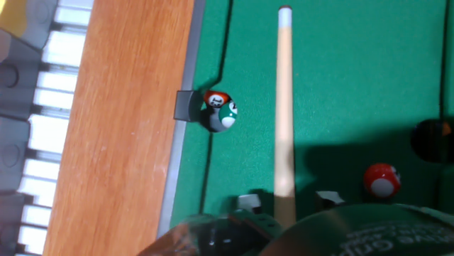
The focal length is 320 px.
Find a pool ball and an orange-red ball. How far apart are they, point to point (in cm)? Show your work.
Pool ball: at (381, 180), depth ≈ 22.8 cm
Orange-red ball: at (215, 97), depth ≈ 28.7 cm
Offset in the image plane ≈ 13.6 cm
Depth offset = 28.7 − 22.8 = 5.9 cm
Distance = √(offset in the image plane² + depth offset²) = √(13.6² + 5.9²) = 14.8 cm
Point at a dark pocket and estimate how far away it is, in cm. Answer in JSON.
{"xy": [431, 139], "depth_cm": 25.5}
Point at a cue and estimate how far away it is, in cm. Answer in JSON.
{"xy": [284, 107], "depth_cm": 25.6}
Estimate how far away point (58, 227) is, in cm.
31.2
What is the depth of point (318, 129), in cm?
25.7
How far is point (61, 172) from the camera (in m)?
0.319
